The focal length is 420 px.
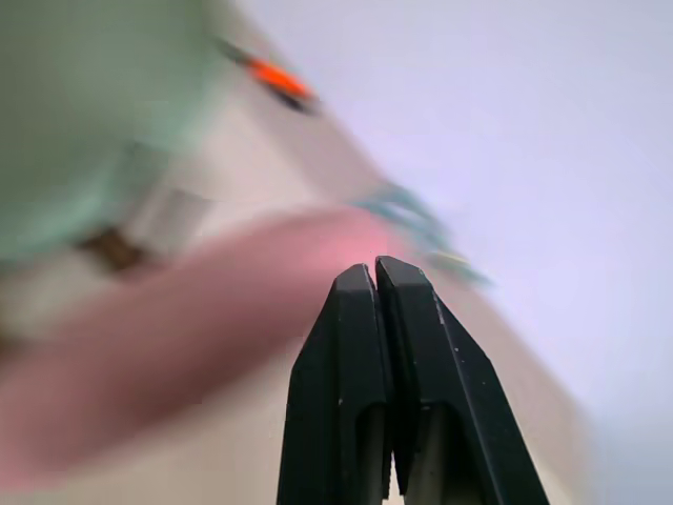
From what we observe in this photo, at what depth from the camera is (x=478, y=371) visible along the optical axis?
0.064 meters

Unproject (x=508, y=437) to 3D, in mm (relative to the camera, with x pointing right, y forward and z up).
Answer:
(25, 57, -26)

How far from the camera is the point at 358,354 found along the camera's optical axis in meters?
0.065

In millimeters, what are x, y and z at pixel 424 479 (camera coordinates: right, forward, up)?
(15, 64, -36)

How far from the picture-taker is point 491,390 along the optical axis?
0.062m

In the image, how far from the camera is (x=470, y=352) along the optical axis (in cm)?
6.7

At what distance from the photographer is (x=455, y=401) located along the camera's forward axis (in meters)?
0.058

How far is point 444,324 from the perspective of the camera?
7.0cm

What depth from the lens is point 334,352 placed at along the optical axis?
6.6cm

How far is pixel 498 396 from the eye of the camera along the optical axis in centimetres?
6.2

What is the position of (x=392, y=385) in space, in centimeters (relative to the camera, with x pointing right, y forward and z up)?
(1.0, 6.7, -2.2)

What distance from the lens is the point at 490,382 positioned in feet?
0.208

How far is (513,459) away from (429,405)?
1.3 centimetres
